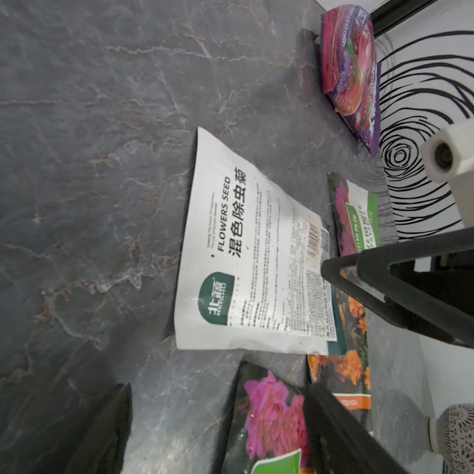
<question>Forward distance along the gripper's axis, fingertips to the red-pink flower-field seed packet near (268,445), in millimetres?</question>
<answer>Roughly 20 mm</answer>
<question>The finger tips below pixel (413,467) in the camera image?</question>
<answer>No</answer>
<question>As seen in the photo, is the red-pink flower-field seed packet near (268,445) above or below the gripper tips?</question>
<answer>Below</answer>
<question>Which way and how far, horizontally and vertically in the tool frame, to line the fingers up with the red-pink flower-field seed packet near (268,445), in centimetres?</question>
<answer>2.9 cm right, 7.3 cm down</answer>
